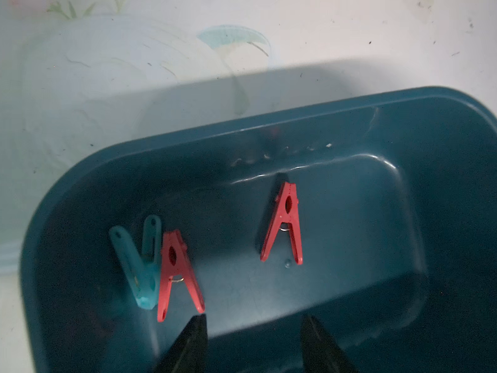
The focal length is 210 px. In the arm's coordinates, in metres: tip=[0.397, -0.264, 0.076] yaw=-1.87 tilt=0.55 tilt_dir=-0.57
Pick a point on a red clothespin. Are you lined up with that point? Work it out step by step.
Red clothespin: pixel (176, 266)
Going straight down, the gripper lands at: (242, 276)
Offset right in the image ≈ -0.044 m
Offset up in the image ≈ 0.010 m
Image right, in the arm's axes = (cos(yaw), sin(yaw)) = (cos(-1.87), sin(-1.87)) = (-0.295, -0.956)
Image up, in the arm's axes = (-sin(yaw), cos(yaw)) = (0.956, -0.295)
Move = offset right × image right + offset up × image up = -0.044 × (-0.295, -0.956) + 0.010 × (0.956, -0.295) = (0.023, 0.039) m
Goal = tip + move = (0.397, -0.264) + (0.023, 0.039) = (0.420, -0.225) m
Distance to move = √(0.023² + 0.039²) = 0.045 m
Lined up (within 0.02 m)? 0.045 ≥ 0.02, so no
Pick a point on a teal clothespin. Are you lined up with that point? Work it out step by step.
Teal clothespin: pixel (141, 267)
Going straight down, the gripper lands at: (242, 276)
Offset right in the image ≈ -0.065 m
Offset up in the image ≈ 0.011 m
Image right, in the arm's axes = (cos(yaw), sin(yaw)) = (cos(-1.87), sin(-1.87)) = (-0.295, -0.956)
Image up, in the arm's axes = (-sin(yaw), cos(yaw)) = (0.956, -0.295)
Move = offset right × image right + offset up × image up = -0.065 × (-0.295, -0.956) + 0.011 × (0.956, -0.295) = (0.030, 0.059) m
Goal = tip + move = (0.397, -0.264) + (0.030, 0.059) = (0.427, -0.205) m
Distance to move = √(0.030² + 0.059²) = 0.066 m
Lined up (within 0.02 m)? 0.066 ≥ 0.02, so no
